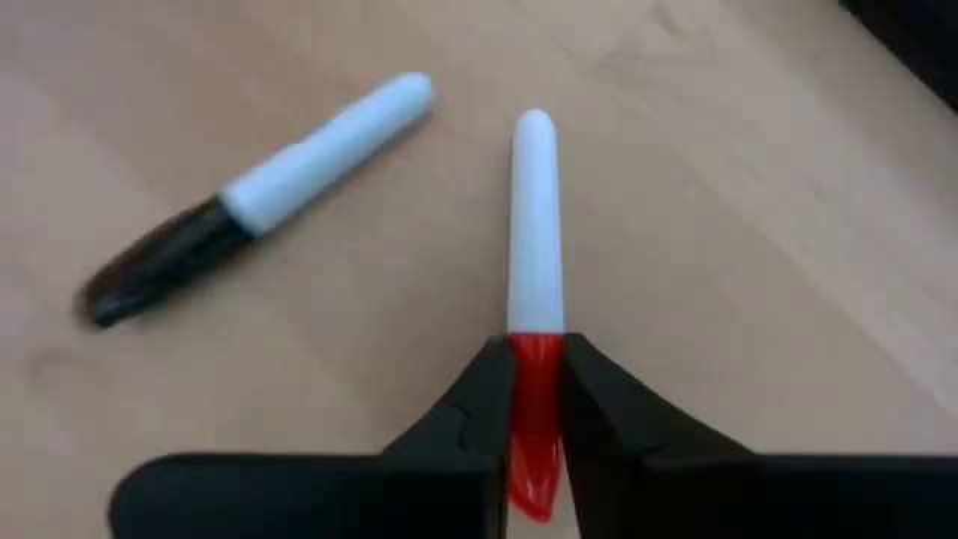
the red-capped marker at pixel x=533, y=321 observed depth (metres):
0.099
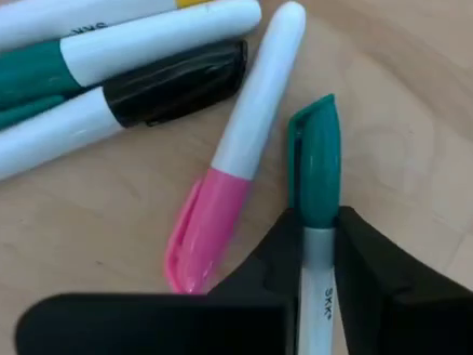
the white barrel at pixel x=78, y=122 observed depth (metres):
0.080
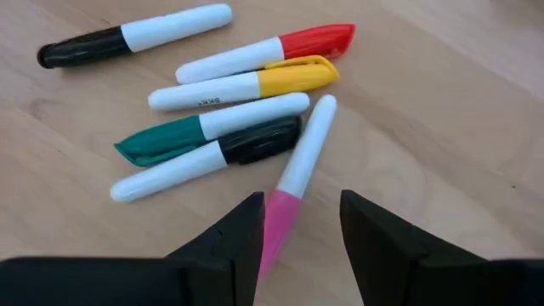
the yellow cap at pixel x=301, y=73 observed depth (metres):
0.129
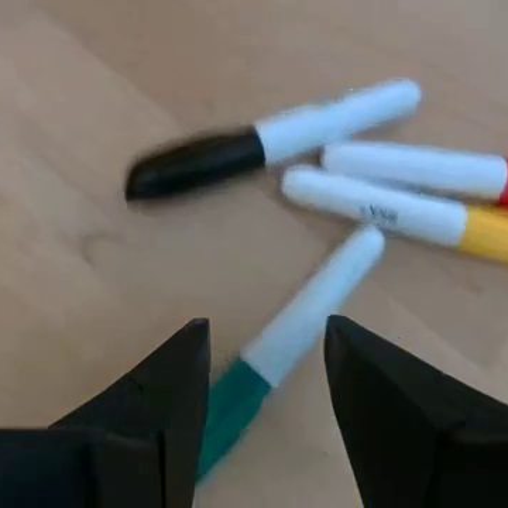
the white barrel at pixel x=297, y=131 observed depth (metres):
0.125
